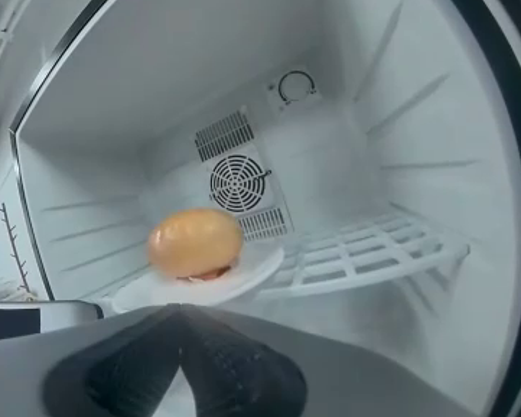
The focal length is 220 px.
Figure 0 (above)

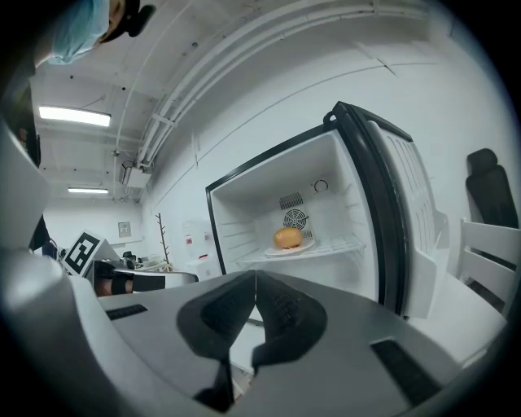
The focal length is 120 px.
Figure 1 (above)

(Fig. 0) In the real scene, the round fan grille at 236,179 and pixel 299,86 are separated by 5.9 in, point to point.
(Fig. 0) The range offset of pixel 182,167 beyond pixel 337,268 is 6.9 in.
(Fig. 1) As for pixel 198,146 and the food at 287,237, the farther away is pixel 198,146.
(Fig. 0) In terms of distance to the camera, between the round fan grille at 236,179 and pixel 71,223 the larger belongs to the round fan grille at 236,179.
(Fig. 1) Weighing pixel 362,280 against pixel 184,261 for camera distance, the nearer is pixel 362,280.
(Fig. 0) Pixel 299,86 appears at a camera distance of 10.7 in.
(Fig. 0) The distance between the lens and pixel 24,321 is 2.8 in.
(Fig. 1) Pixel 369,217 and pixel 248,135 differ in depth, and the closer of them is pixel 369,217.
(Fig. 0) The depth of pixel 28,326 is 2.8 in.
